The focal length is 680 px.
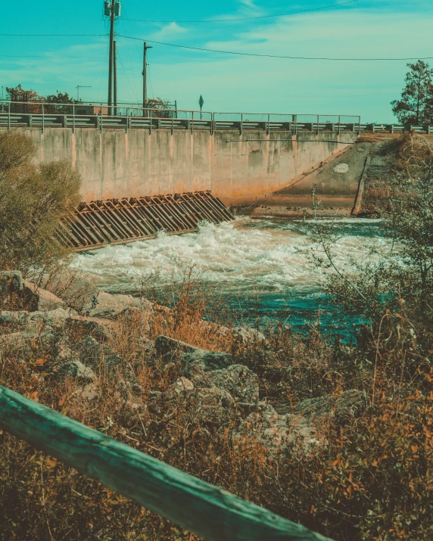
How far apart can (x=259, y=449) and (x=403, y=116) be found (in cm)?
5389

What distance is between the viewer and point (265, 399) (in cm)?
533

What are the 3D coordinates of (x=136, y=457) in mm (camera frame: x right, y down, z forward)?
(-288, 675, 2469)

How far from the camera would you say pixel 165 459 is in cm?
417

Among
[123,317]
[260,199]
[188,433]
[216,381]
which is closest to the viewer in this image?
[188,433]

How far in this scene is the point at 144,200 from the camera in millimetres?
29125

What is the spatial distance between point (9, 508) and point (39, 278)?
28.5ft

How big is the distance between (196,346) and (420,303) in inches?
115

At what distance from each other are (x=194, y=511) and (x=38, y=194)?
53.5 feet

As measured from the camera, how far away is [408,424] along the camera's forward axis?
12.9 feet

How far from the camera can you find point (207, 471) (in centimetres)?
411

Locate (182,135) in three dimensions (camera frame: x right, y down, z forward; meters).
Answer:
(-1.59, -6.41, 32.34)

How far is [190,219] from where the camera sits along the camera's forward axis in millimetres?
30172

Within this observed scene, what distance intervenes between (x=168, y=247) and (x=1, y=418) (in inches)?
850

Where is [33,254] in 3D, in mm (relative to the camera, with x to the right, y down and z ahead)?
(-4333, -377, 16203)

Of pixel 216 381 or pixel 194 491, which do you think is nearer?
pixel 194 491

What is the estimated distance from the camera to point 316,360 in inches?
286

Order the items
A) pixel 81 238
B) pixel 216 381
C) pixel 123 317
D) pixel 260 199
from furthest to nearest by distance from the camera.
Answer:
pixel 260 199 → pixel 81 238 → pixel 123 317 → pixel 216 381

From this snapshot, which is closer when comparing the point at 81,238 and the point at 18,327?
the point at 18,327

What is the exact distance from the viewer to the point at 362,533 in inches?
125

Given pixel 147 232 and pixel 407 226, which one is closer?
pixel 407 226

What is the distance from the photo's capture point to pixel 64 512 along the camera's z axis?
11.8 feet

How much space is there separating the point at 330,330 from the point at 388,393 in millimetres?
5095
